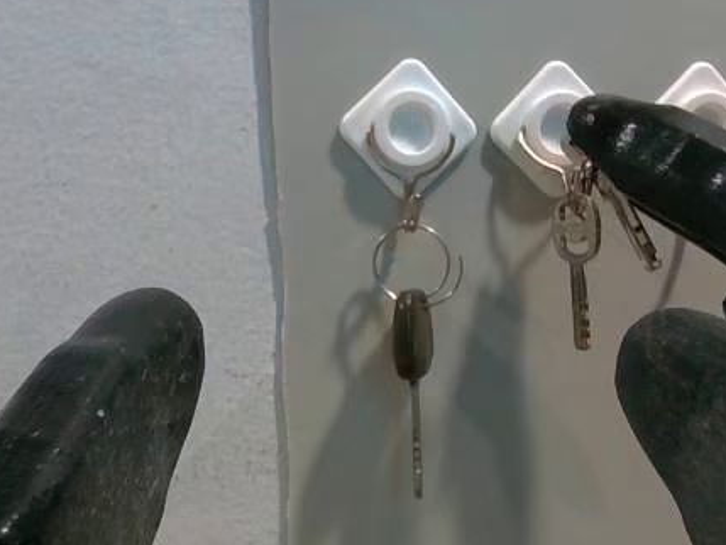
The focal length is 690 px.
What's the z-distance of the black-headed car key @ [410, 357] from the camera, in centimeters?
roughly 23.7 cm
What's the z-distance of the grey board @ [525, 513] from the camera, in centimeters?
roughly 27.9 cm
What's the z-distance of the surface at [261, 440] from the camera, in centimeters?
roughly 26.2 cm
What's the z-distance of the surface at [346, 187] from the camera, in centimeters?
roughly 25.4 cm
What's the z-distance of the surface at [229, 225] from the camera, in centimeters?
roughly 25.2 cm
